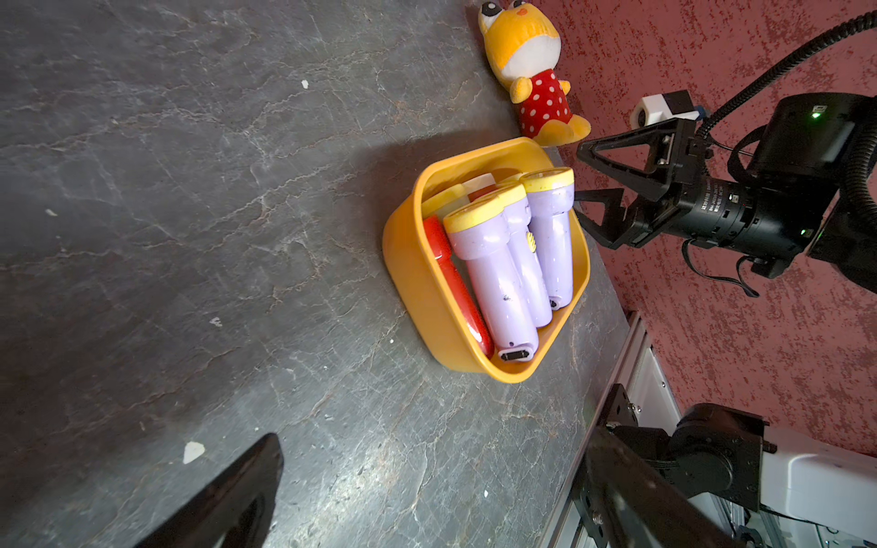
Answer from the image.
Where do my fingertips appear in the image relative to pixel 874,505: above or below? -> above
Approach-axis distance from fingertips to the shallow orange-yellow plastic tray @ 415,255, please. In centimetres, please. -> approx. 12.9 cm
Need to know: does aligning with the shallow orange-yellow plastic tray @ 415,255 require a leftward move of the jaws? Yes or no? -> yes
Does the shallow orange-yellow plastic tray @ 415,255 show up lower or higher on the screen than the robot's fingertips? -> higher
